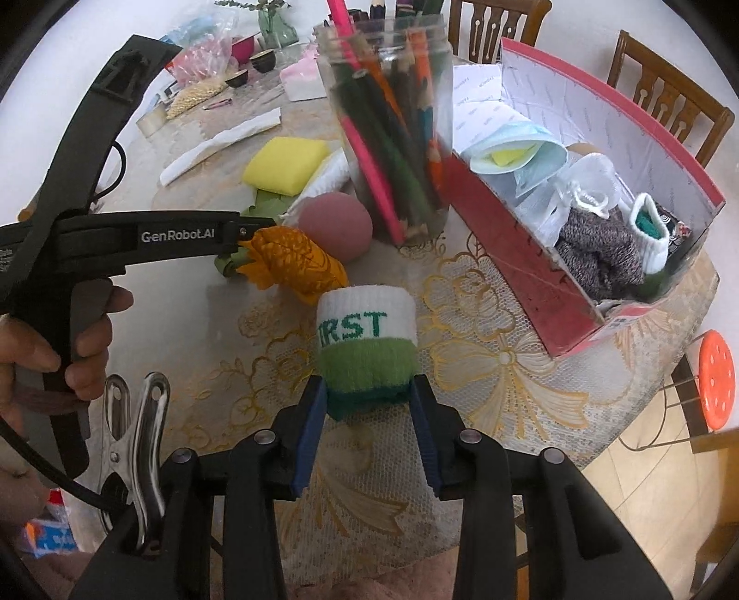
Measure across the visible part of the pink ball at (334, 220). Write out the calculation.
True span ≈ 4.4 cm
Edge pixels: (310, 199), (368, 249)
Apparent span = √((368 - 310)² + (249 - 199)²) = 77 px
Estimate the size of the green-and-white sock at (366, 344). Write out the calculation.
True span ≈ 5.4 cm
Edge pixels: (363, 286), (371, 407)
Apparent span = √((371 - 363)² + (407 - 286)²) = 121 px
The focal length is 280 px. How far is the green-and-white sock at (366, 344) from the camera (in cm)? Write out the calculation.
Depth = focal length × true span / apparent span = 280 × 5.4 / 121 = 12.5 cm
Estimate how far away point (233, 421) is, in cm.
14.9
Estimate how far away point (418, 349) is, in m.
0.15
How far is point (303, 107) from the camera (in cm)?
30.9
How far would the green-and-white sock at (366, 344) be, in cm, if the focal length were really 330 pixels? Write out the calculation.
Depth = focal length × true span / apparent span = 330 × 5.4 / 121 = 14.7 cm
